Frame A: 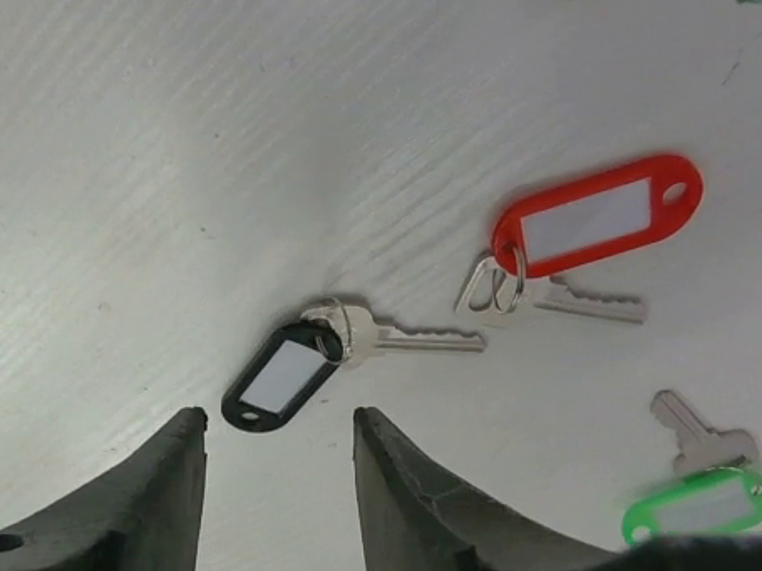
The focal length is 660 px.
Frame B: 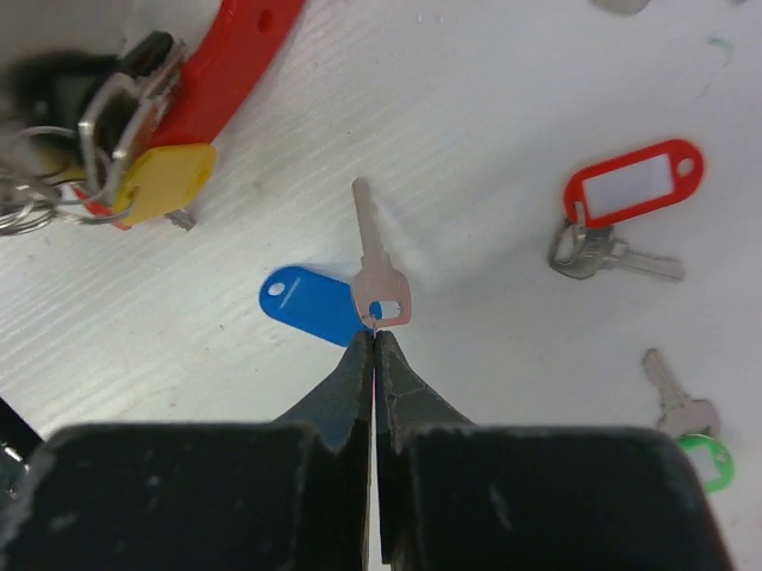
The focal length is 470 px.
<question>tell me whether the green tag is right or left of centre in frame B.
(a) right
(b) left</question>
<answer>(a) right</answer>
